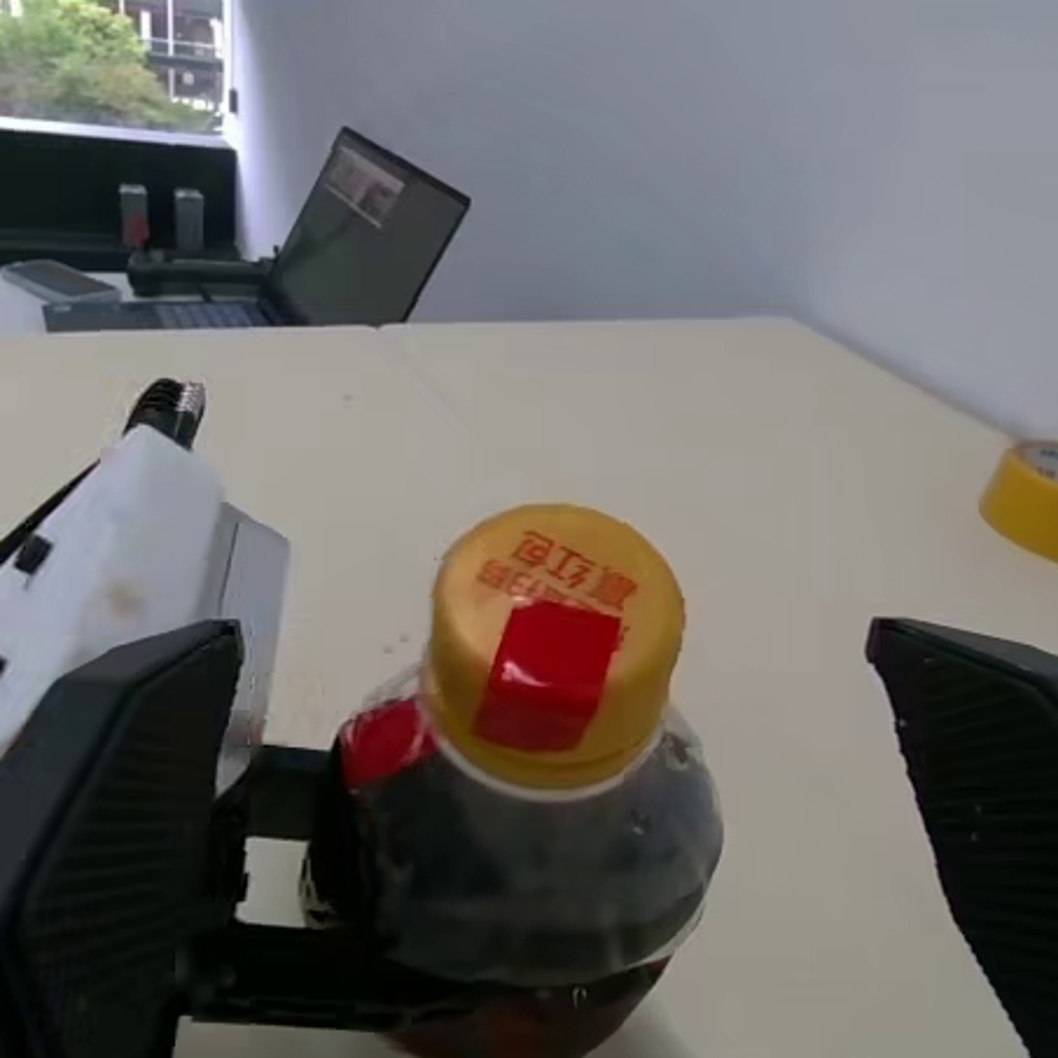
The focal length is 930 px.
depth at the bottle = 4.7 inches
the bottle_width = 2.2 inches
